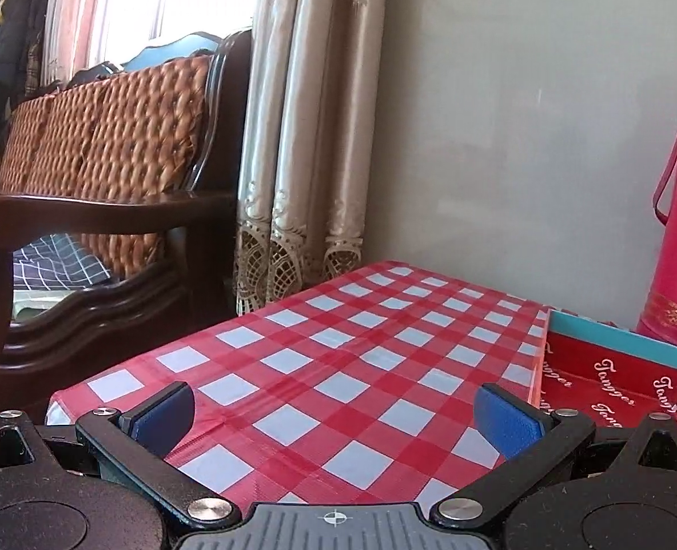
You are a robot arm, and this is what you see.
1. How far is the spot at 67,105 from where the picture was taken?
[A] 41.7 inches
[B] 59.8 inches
[A] 41.7 inches
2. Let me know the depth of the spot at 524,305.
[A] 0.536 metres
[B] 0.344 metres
[A] 0.536 metres
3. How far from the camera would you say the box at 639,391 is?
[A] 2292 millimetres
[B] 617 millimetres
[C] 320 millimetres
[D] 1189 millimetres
[C] 320 millimetres
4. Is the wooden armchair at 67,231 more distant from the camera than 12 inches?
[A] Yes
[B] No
[A] Yes
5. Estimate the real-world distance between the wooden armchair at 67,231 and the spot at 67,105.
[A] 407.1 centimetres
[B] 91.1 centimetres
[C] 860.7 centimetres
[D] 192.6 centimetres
[B] 91.1 centimetres
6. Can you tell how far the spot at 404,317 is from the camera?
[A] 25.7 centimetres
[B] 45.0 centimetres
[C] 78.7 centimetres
[B] 45.0 centimetres
